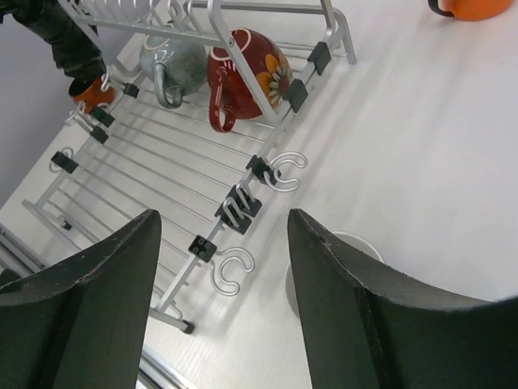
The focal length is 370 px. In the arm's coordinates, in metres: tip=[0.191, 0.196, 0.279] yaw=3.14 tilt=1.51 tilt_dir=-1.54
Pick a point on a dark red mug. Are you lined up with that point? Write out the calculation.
Dark red mug: at (230, 101)
Spot straight below the gripper: (342, 340)
Offset right in the image: about -0.076 m
Offset up in the image: about 0.268 m
Image right, in the arm's axes = (cos(yaw), sin(yaw)) = (cos(3.14), sin(3.14)) = (-1.000, 0.002)
Image up, in the arm's axes = (-sin(yaw), cos(yaw)) = (-0.002, -1.000)
Move = offset right * image right + offset up * image up = -0.076 * (-1.000, 0.002) + 0.268 * (-0.002, -1.000) = (0.075, -0.268) m
Goal = tip + move = (0.191, 0.196) + (0.075, -0.268) = (0.266, -0.072) m
Length of the move = sqrt(0.075^2 + (-0.268)^2) = 0.278 m
Lined up (within 0.02 m)? 0.278 >= 0.02, so no
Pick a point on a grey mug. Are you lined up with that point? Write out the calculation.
Grey mug: at (174, 63)
Spot straight below the gripper: (342, 340)
Offset right in the image: about -0.149 m
Offset up in the image: about 0.344 m
Image right, in the arm's axes = (cos(yaw), sin(yaw)) = (cos(3.14), sin(3.14)) = (-1.000, 0.002)
Image up, in the arm's axes = (-sin(yaw), cos(yaw)) = (-0.002, -1.000)
Move = offset right * image right + offset up * image up = -0.149 * (-1.000, 0.002) + 0.344 * (-0.002, -1.000) = (0.148, -0.344) m
Goal = tip + move = (0.191, 0.196) + (0.148, -0.344) = (0.339, -0.148) m
Length of the move = sqrt(0.148^2 + (-0.344)^2) = 0.374 m
Lined up (within 0.02 m)? 0.374 >= 0.02, so no
